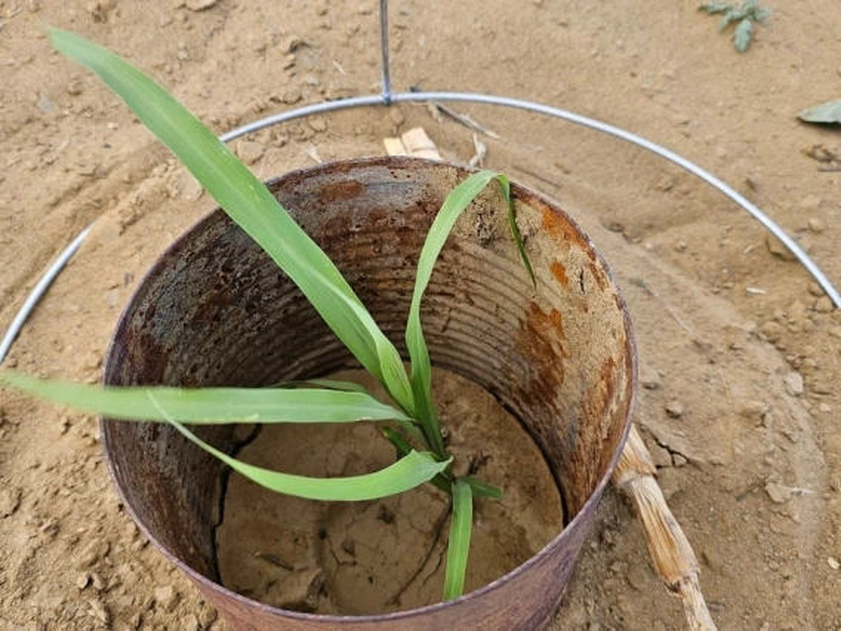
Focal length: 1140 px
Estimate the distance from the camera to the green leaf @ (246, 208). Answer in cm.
Approximately 35.2 cm.

